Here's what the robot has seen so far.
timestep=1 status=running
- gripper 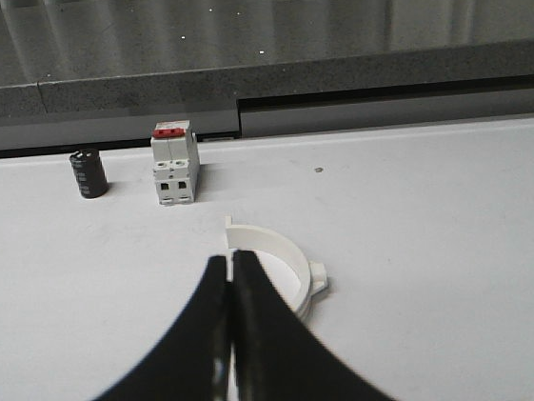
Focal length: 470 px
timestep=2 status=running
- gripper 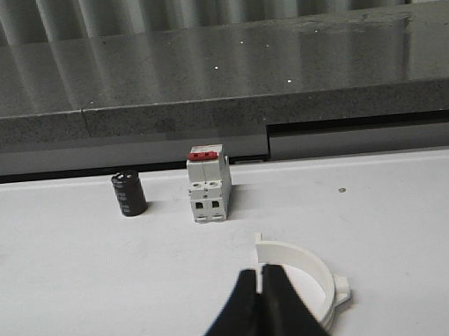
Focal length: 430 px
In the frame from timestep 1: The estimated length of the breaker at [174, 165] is 0.083 m.
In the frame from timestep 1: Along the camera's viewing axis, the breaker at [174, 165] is 0.458 m out.
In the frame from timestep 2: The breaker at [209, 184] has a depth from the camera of 0.459 m.
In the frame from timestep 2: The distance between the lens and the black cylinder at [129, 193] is 0.488 m.
